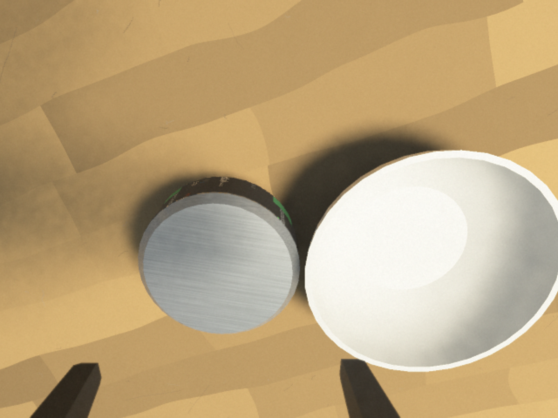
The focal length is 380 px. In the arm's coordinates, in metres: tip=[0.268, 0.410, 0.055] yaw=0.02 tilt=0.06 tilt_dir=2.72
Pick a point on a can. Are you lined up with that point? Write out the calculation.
Can: at (221, 256)
Where the gripper would land: (239, 239)
Offset right in the picture ≈ -0.009 m
Offset up in the picture ≈ -0.009 m
Picture right, in the arm's axes = (cos(yaw), sin(yaw)) = (cos(0.02), sin(0.02)) = (1.000, 0.020)
Picture up, in the arm's axes = (-sin(yaw), cos(yaw)) = (-0.020, 1.000)
Move = offset right × picture right + offset up × picture up = -0.009 × (1.000, 0.020) + (-0.009) × (-0.020, 1.000) = (-0.009, -0.009) m
Target = tip + move = (0.268, 0.410) + (-0.009, -0.009) = (0.259, 0.401) m
Length of the move = √((-0.009)² + (-0.009)²) = 0.013 m
Lined up (within 0.02 m)? 0.013 < 0.02, so yes
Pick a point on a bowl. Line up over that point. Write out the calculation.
Bowl: at (436, 259)
Where the gripper would land: (239, 239)
Offset right in the picture ≈ 0.111 m
Offset up in the picture ≈ -0.028 m
Picture right, in the arm's axes = (cos(yaw), sin(yaw)) = (cos(0.02), sin(0.02)) = (1.000, 0.020)
Picture up, in the arm's axes = (-sin(yaw), cos(yaw)) = (-0.020, 1.000)
Move = offset right × picture right + offset up × picture up = 0.111 × (1.000, 0.020) + (-0.028) × (-0.020, 1.000) = (0.112, -0.026) m
Target = tip + move = (0.268, 0.410) + (0.112, -0.026) = (0.380, 0.384) m
Length of the move = √(0.112² + (-0.026)²) = 0.115 m
Lined up before the move (within 0.02 m)? 0.115 ≥ 0.02, so no
